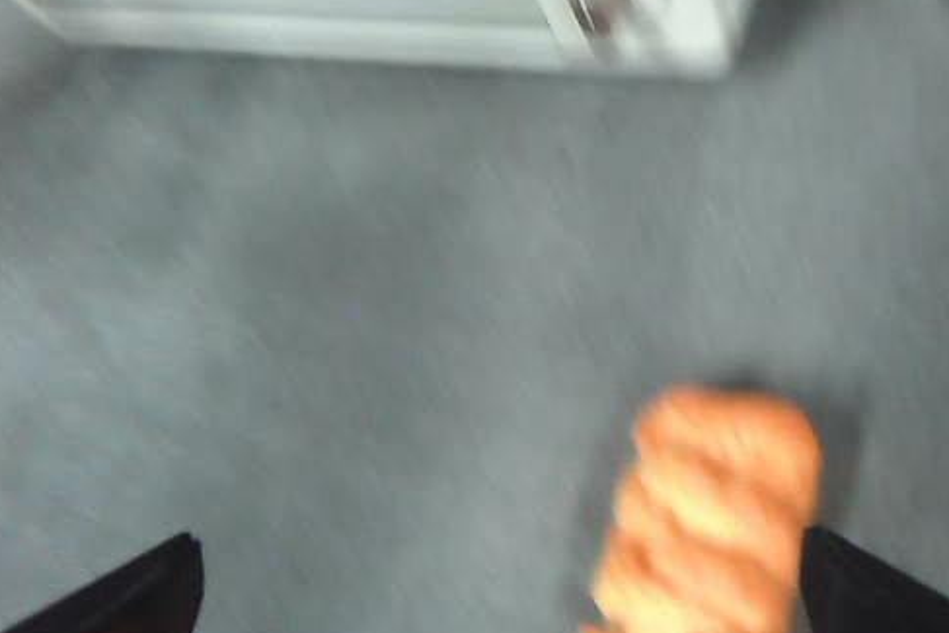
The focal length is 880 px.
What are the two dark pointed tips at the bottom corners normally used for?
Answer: Gripping and picking things up
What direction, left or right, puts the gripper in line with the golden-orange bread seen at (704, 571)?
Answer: Going by the photo, right.
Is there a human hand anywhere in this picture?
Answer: No, none in view
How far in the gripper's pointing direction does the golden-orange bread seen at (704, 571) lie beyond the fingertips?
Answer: Around 4.3 inches forward.
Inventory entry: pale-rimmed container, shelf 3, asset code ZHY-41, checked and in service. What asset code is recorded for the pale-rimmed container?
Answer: ZHY-41
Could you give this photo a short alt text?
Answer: Blurry orange bread-like item on grey surface
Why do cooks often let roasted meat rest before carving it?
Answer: So it keeps more of its juices
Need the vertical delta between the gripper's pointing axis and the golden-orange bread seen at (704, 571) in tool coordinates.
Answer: Nudge it 3.2 inches down.
